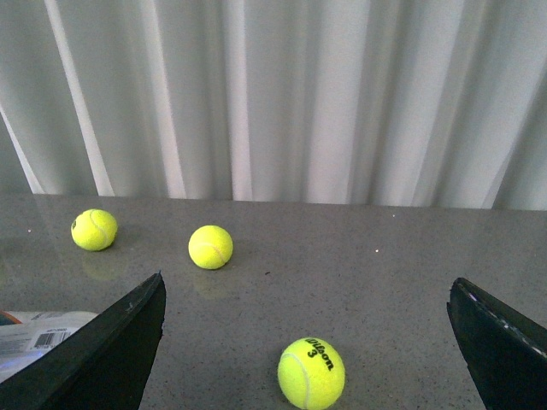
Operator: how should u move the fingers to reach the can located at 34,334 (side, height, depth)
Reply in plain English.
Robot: Go 9.3 inches left, 7.7 inches down and 5.6 inches forward.
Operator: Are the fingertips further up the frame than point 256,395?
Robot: Yes.
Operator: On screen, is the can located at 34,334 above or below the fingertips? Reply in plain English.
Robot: In the image, the can located at 34,334 is below the fingertips.
